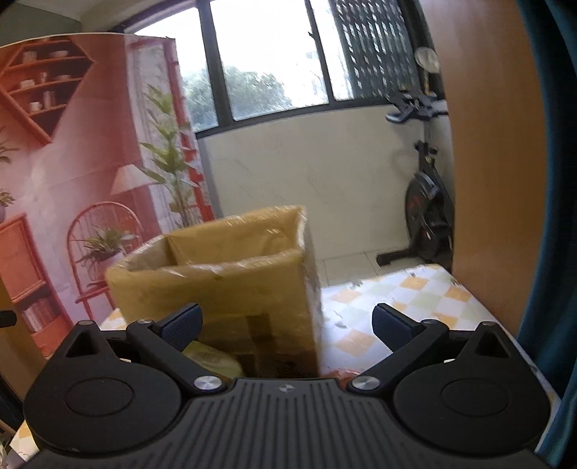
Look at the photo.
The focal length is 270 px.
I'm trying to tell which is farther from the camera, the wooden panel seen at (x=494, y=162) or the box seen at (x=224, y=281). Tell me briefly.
The wooden panel is more distant.
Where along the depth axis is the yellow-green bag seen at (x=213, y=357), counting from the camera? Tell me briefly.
It's roughly 258 mm from the lens.
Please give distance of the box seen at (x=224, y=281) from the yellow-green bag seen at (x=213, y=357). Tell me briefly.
That's roughly 85 mm.
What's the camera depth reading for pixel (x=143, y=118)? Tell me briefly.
The depth is 1141 mm.
